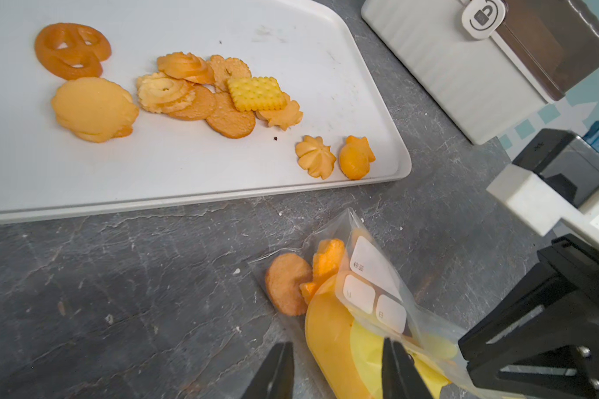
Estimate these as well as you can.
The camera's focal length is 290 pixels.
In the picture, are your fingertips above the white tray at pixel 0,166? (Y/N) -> N.
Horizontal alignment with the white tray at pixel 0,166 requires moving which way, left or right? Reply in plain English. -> To center on the white tray at pixel 0,166, the arm must translate left.
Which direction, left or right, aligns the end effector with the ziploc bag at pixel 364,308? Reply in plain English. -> To bring the tool in line with the ziploc bag at pixel 364,308, nudge it right.
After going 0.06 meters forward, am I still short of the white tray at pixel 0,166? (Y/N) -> Y.
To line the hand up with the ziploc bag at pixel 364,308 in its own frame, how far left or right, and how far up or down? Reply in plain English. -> The in-plane displacement from the gripper axis to the ziploc bag at pixel 364,308 amounts to 2.0 centimeters to the right and 6.4 centimeters down.
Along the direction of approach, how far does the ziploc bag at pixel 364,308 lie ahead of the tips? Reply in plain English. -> The remaining forward travel before the fingers are even with the ziploc bag at pixel 364,308 is 7.9 centimeters.
